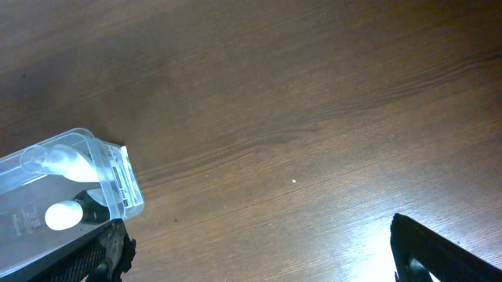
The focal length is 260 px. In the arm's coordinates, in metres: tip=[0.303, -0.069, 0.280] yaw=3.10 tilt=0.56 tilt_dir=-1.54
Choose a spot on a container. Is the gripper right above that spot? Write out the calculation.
Container: pixel (72, 164)
Spot straight below the gripper: (258, 187)
Gap right in the picture ≈ -0.229 m
Gap up in the picture ≈ 0.032 m
Picture right, in the arm's axes = (cos(yaw), sin(yaw)) = (cos(3.10), sin(3.10)) = (-0.999, 0.042)
Picture up, in the arm's axes = (-sin(yaw), cos(yaw)) = (-0.042, -0.999)
Move = gap right × picture right + gap up × picture up = -0.229 × (-0.999, 0.042) + 0.032 × (-0.042, -0.999) = (0.227, -0.042) m
Target = tip + move = (0.303, -0.069) + (0.227, -0.042) = (0.530, -0.111) m
Distance to move = √(0.227² + (-0.042)²) = 0.231 m
Lined up (within 0.02 m)? 0.231 ≥ 0.02, so no
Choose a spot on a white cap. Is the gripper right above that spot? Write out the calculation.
White cap: pixel (65, 211)
Spot straight below the gripper: (258, 187)
Gap right in the picture ≈ -0.217 m
Gap up in the picture ≈ -0.023 m
Picture right, in the arm's axes = (cos(yaw), sin(yaw)) = (cos(3.10), sin(3.10)) = (-0.999, 0.042)
Picture up, in the arm's axes = (-sin(yaw), cos(yaw)) = (-0.042, -0.999)
Move = gap right × picture right + gap up × picture up = -0.217 × (-0.999, 0.042) + (-0.023) × (-0.042, -0.999) = (0.218, 0.014) m
Target = tip + move = (0.303, -0.069) + (0.218, 0.014) = (0.521, -0.055) m
Distance to move = √(0.218² + 0.014²) = 0.218 m
Lined up (within 0.02 m)? 0.218 ≥ 0.02, so no
